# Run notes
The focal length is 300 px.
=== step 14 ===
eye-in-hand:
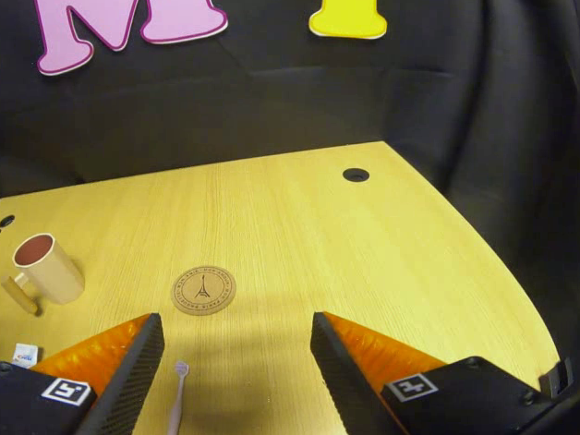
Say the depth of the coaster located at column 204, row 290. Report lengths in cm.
around 36 cm
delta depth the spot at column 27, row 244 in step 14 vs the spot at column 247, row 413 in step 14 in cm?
around 6 cm
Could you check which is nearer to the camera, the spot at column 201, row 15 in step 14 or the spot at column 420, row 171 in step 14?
the spot at column 201, row 15 in step 14
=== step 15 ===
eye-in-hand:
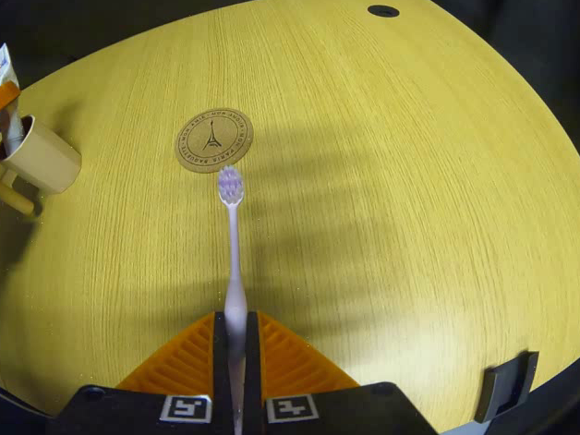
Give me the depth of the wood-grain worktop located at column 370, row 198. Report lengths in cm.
around 26 cm
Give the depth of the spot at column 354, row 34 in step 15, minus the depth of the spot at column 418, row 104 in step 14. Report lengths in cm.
-27 cm
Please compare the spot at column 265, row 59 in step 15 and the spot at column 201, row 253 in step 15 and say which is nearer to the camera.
the spot at column 201, row 253 in step 15
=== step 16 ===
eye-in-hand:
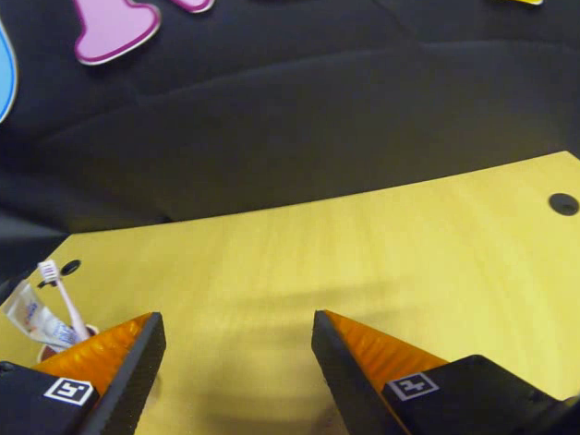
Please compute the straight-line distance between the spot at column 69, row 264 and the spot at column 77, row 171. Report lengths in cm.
around 20 cm
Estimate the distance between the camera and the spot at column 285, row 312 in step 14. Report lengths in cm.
around 33 cm
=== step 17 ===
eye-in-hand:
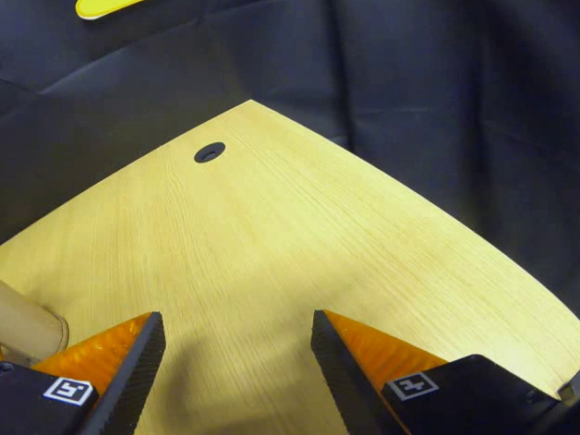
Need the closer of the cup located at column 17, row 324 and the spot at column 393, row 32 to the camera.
the cup located at column 17, row 324
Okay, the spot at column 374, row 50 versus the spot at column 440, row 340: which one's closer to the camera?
the spot at column 440, row 340
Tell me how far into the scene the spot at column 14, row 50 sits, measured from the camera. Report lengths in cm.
around 23 cm
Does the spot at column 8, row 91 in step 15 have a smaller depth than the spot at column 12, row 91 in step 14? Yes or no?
yes
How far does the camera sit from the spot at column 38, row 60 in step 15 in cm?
around 38 cm
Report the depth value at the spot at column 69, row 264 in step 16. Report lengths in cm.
around 43 cm
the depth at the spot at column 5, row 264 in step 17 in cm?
around 36 cm
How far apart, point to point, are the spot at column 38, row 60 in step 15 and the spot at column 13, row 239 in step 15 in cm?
around 46 cm
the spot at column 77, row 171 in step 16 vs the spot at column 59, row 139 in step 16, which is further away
the spot at column 77, row 171 in step 16
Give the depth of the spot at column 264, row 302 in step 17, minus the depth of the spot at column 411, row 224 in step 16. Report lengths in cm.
-12 cm
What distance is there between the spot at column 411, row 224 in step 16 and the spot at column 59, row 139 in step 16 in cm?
around 52 cm
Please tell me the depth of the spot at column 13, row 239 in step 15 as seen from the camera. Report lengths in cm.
around 28 cm
